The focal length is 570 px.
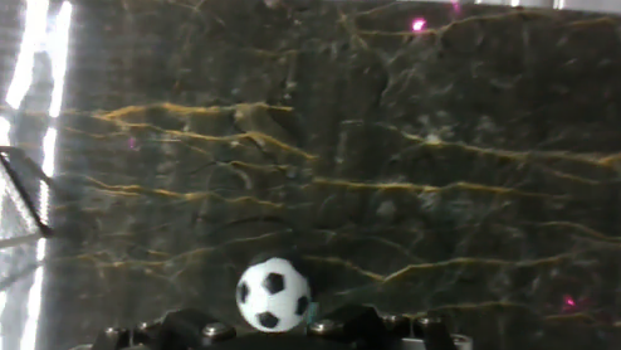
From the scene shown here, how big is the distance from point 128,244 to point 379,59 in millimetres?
168

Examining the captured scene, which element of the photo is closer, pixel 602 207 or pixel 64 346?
pixel 602 207

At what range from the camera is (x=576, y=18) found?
0.292m

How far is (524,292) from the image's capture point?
0.295 m

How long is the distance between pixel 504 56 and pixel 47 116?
0.248m

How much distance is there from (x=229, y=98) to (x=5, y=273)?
16.0cm

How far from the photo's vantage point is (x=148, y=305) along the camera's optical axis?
0.308 m

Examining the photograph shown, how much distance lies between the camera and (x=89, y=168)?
0.309m

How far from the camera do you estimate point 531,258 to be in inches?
11.58

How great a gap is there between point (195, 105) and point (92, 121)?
59mm

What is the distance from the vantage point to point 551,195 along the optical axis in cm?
29.3

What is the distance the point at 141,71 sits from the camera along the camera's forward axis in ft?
1.005

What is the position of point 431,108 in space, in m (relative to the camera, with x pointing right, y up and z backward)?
(0.063, 0.034, -0.296)

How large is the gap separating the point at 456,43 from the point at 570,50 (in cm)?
5.5

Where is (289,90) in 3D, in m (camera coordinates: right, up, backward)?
(-0.011, 0.045, -0.301)

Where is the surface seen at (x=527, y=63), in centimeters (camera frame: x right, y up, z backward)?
(10.9, 5.6, -29.3)

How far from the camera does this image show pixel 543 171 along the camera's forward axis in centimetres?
29.3

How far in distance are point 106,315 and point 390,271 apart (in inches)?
6.14

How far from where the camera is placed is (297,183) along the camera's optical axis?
0.301 meters
